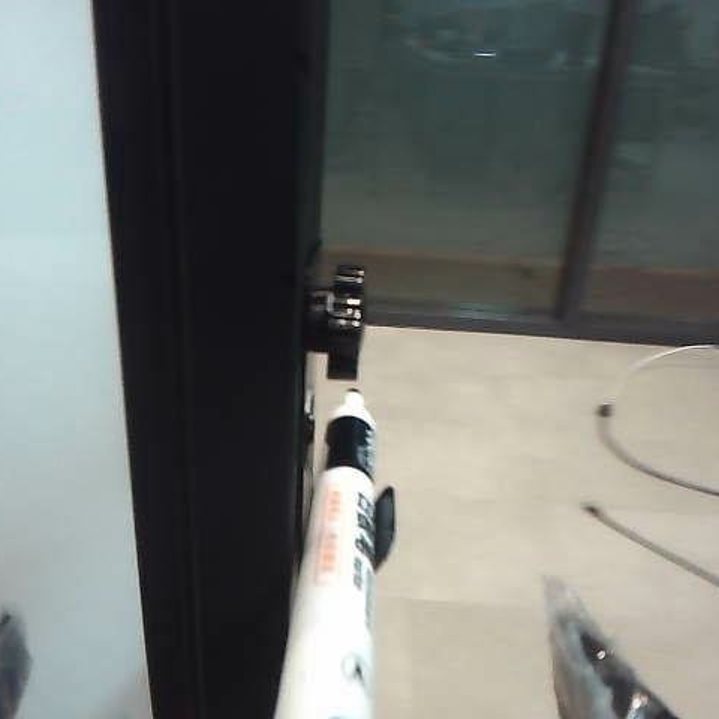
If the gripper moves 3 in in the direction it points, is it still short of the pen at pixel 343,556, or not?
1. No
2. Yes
1. No

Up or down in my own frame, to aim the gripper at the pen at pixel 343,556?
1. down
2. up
1. down

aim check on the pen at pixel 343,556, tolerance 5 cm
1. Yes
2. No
1. Yes

